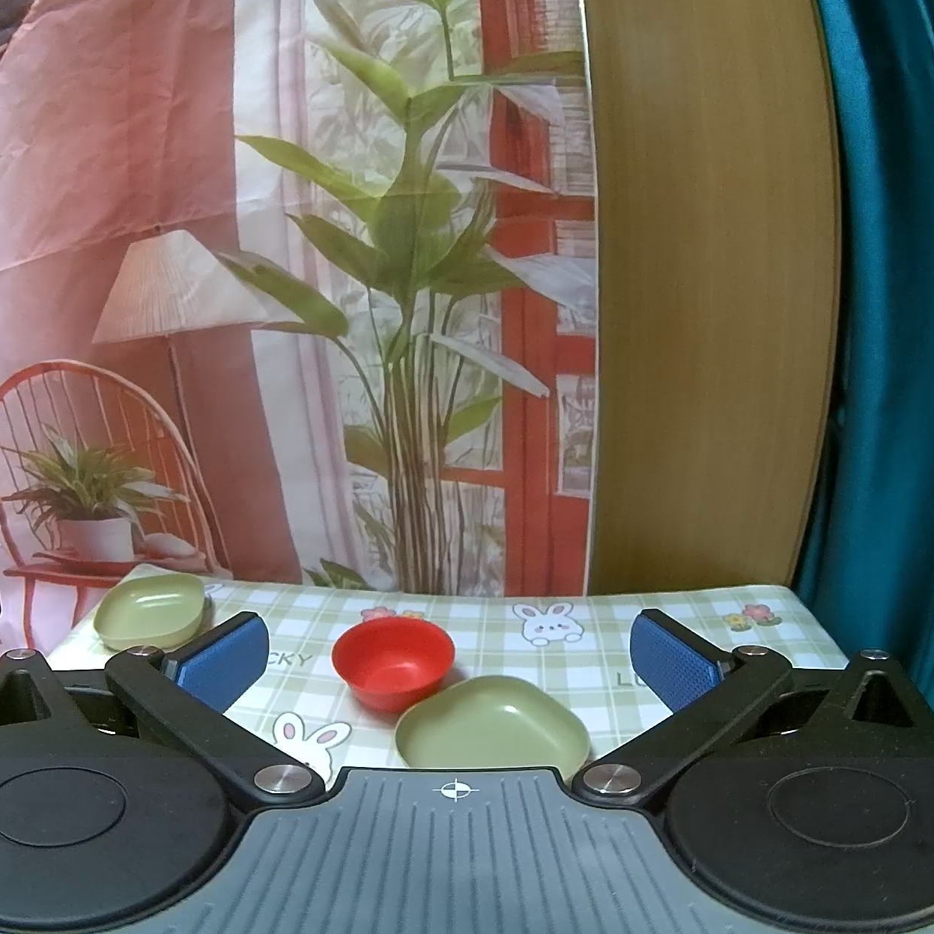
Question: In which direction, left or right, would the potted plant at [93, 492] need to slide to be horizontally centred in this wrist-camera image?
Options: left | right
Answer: right

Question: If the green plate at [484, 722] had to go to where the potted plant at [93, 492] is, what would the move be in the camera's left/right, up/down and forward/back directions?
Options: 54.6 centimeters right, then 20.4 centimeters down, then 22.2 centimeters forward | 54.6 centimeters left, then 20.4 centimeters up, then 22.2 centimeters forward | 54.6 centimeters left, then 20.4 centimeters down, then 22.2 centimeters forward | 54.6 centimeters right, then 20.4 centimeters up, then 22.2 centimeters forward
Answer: 54.6 centimeters left, then 20.4 centimeters up, then 22.2 centimeters forward

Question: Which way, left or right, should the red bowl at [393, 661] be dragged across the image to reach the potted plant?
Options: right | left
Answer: left

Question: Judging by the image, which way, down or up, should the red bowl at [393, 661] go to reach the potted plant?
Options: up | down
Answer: up

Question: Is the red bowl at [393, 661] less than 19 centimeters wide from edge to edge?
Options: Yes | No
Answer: Yes

